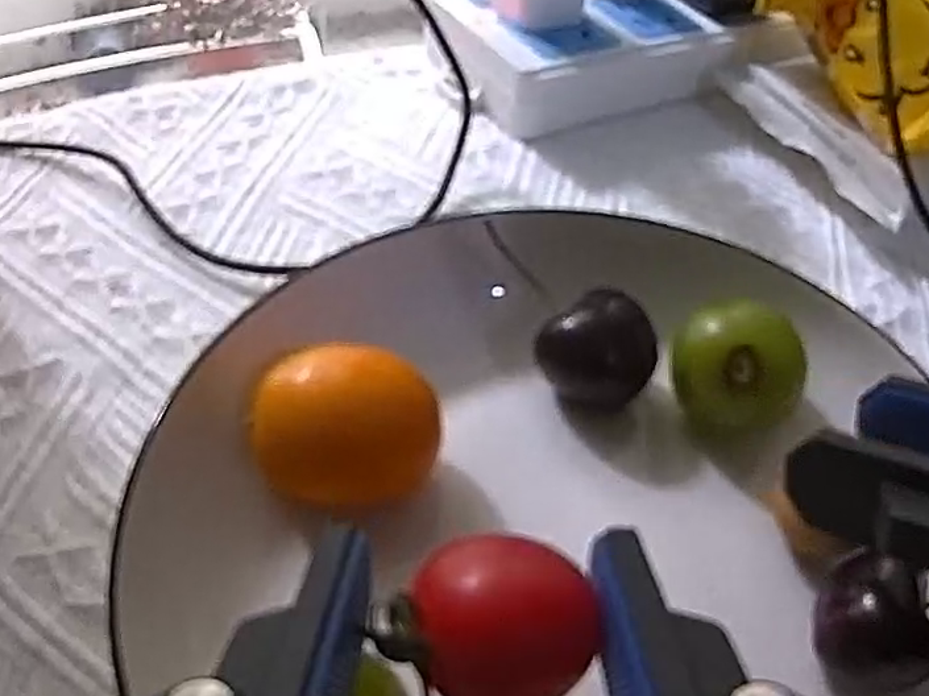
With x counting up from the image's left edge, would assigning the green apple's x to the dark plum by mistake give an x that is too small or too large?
too large
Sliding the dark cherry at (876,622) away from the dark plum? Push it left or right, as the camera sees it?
right
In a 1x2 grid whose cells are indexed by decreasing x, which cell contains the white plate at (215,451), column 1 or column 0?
column 1
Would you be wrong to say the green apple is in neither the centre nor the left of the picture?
no
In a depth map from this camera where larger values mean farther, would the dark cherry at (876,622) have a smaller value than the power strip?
yes
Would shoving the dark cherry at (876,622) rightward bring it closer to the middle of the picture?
no
